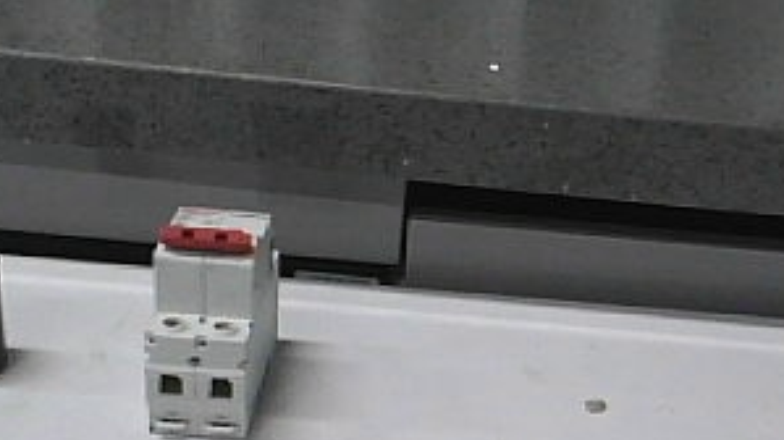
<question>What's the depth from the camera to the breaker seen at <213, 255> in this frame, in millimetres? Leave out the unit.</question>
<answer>454</answer>
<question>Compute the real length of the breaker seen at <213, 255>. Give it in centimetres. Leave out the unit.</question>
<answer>8.2</answer>
